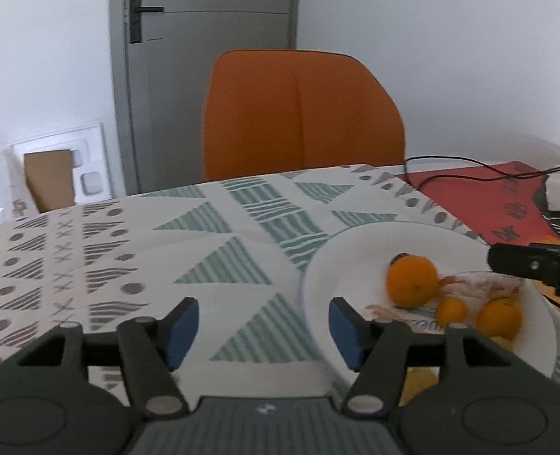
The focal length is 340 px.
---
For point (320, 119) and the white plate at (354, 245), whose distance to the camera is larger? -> Point (320, 119).
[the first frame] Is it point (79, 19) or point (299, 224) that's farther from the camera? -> Point (79, 19).
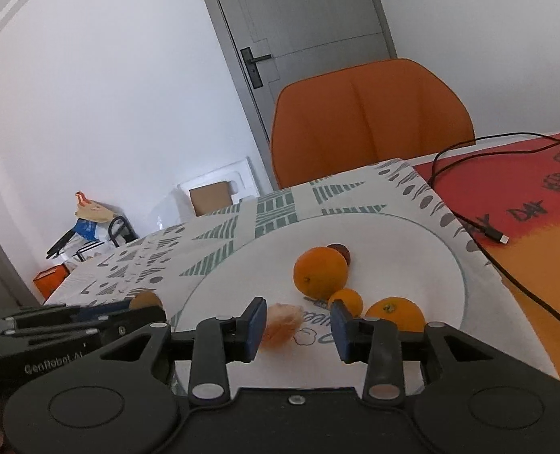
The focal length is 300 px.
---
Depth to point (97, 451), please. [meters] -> ~0.033 metres.
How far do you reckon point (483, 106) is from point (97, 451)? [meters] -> ~1.154 metres.
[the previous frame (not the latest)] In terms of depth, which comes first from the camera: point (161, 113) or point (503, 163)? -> Point (503, 163).
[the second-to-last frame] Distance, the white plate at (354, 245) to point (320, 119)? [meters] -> ~0.518 metres.
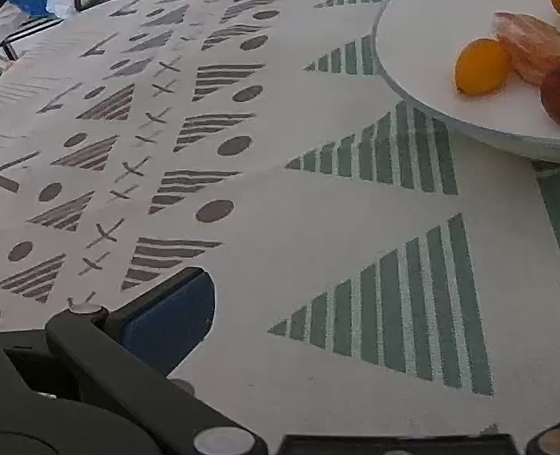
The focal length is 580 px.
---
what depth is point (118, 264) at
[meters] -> ~0.266 metres.
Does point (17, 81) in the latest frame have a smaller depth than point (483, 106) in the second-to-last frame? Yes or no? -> Yes.
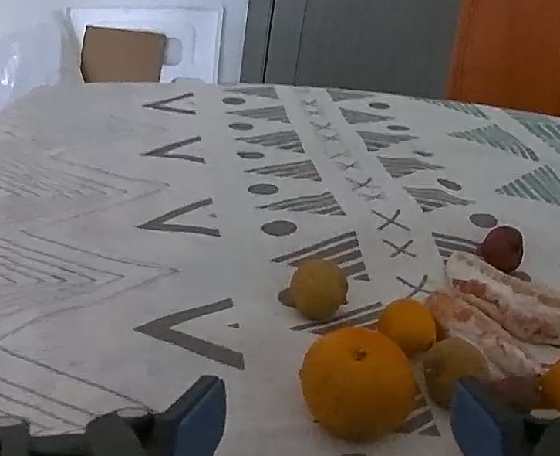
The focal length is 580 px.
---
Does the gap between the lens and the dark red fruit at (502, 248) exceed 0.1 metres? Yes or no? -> Yes.
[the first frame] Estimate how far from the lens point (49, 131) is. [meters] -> ~1.241 metres.
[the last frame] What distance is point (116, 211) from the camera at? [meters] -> ~0.310 metres.
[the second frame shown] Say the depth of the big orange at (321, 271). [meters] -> ~0.216 metres.
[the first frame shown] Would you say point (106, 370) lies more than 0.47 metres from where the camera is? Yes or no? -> No.
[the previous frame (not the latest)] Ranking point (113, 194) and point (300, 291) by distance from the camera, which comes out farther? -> Point (113, 194).
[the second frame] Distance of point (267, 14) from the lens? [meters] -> ~1.284 metres.
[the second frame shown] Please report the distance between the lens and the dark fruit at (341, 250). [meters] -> ~0.240 metres.
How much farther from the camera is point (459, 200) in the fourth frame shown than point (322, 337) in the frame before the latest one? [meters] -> 0.153 metres.
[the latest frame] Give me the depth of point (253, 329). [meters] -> ~0.244 metres.
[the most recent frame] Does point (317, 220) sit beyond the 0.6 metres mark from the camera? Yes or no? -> No.
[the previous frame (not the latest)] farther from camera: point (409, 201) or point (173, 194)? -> Point (173, 194).
